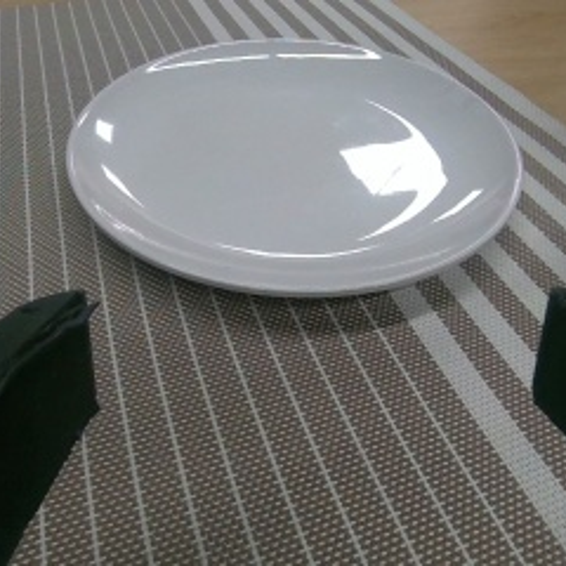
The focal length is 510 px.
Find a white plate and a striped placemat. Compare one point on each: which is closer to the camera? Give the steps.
White plate: pixel (291, 163), depth ≈ 24.0 cm
Striped placemat: pixel (267, 399), depth ≈ 16.1 cm
Comparison: 16.1 < 24.0
Closer to the camera: striped placemat
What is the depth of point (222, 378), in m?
0.166
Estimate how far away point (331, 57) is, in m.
0.296
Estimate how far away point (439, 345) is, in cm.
17.6
